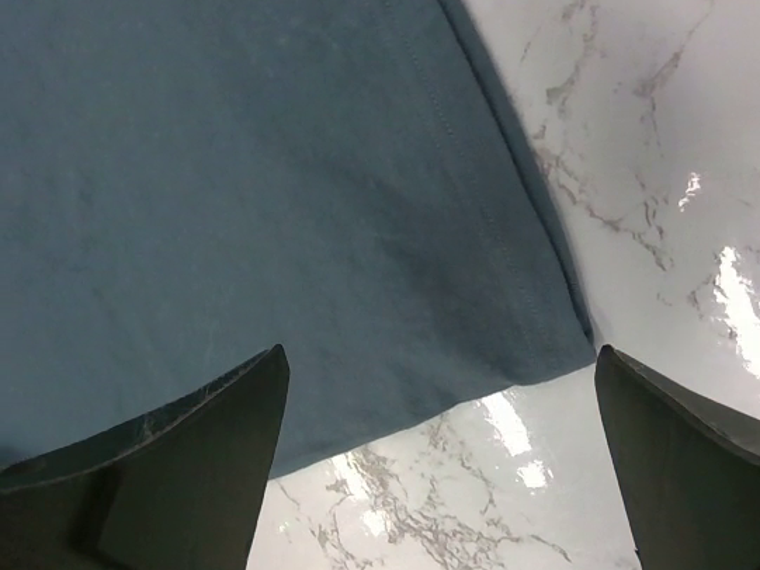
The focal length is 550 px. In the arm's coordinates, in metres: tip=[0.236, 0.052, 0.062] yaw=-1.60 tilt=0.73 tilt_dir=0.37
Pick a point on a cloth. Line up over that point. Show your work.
Cloth: pixel (260, 152)
Where the gripper would land: (487, 317)
Offset right in the image ~ -0.090 m
Offset up in the image ~ 0.059 m
Image right, in the arm's axes = (cos(yaw), sin(yaw)) = (cos(-1.60), sin(-1.60)) = (-0.029, -1.000)
Image up, in the arm's axes = (-sin(yaw), cos(yaw)) = (1.000, -0.029)
Move = offset right * image right + offset up * image up = -0.090 * (-0.029, -1.000) + 0.059 * (1.000, -0.029) = (0.062, 0.088) m
Target = tip + move = (0.236, 0.052) + (0.062, 0.088) = (0.298, 0.140) m
Length of the move = sqrt(0.062**2 + 0.088**2) = 0.108 m
Already lined up (within 0.02 m)? 0.108 >= 0.02, so no
